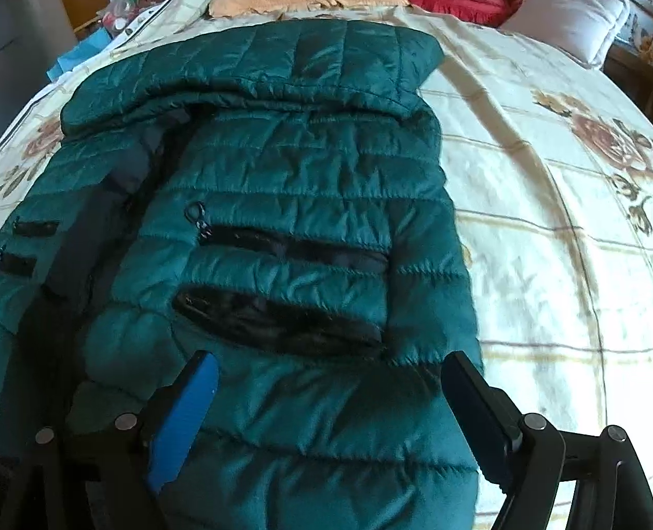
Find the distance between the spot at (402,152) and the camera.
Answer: 207 mm.
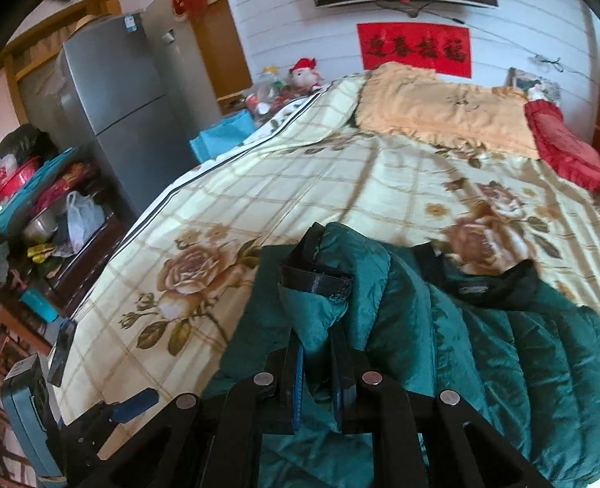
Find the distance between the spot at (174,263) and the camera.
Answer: 428 mm.
